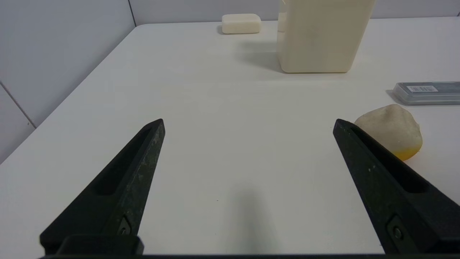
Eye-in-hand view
Measured along its longest side, the pale soap-like bar at (241, 24) is about 0.085 m.
Relative to the camera, the pale soap-like bar at (241, 24) sits at a depth of 0.500 m.
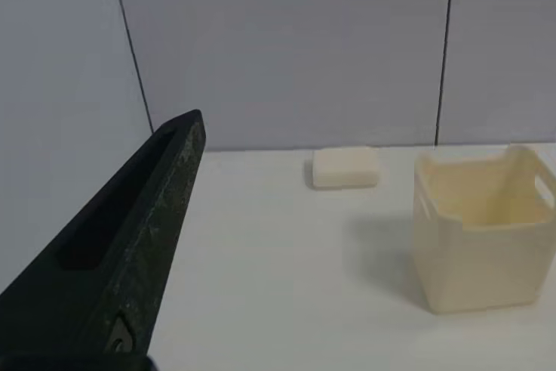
Measured along its longest side, the cream block at (345, 166) is about 0.088 m.
Relative to the camera, the cream block at (345, 166) sits at a depth of 0.613 m.
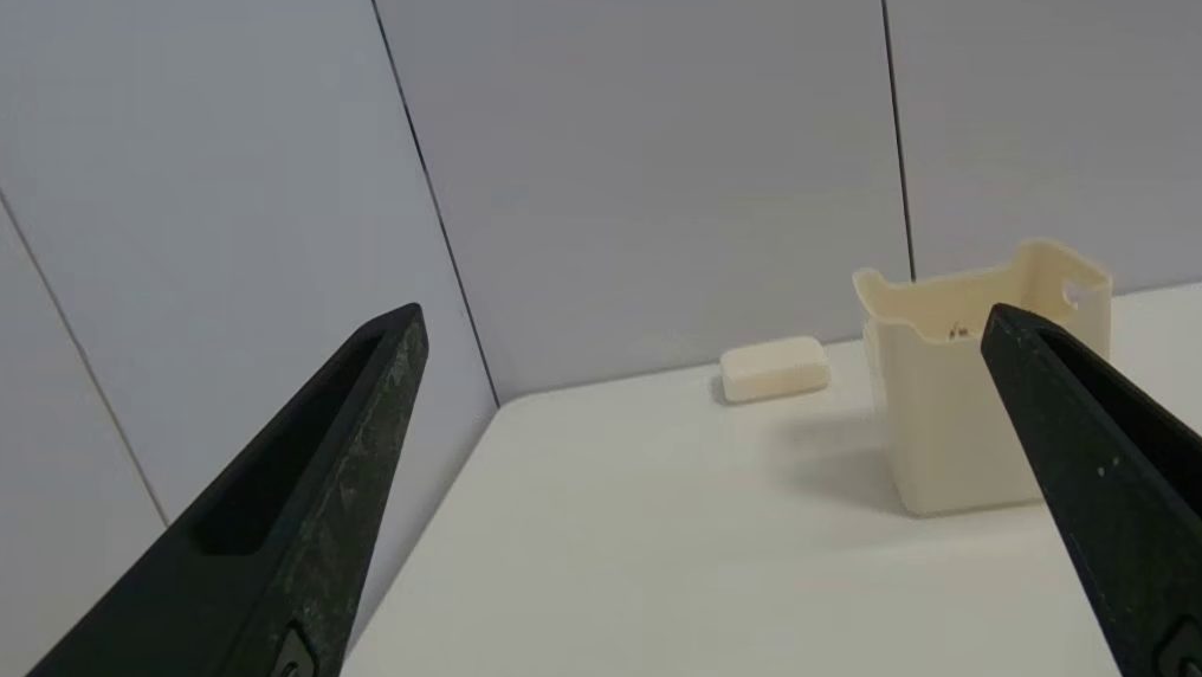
Measured along its longest side, the small cream block at (774, 369) is about 0.088 m.
Relative to the camera, the small cream block at (774, 369) sits at a depth of 0.622 m.
